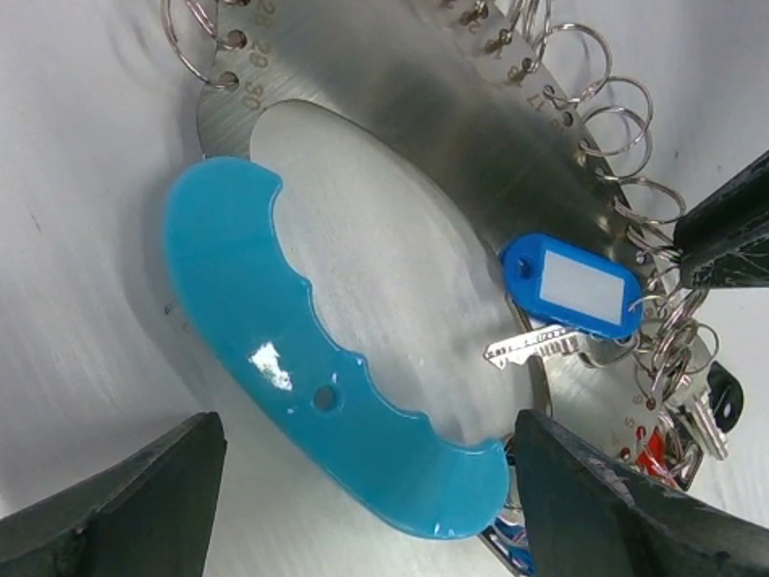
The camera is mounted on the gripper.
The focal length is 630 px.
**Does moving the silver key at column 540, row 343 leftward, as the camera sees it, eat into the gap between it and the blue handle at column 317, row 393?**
yes

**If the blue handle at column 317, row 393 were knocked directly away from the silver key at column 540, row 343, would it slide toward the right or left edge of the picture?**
left

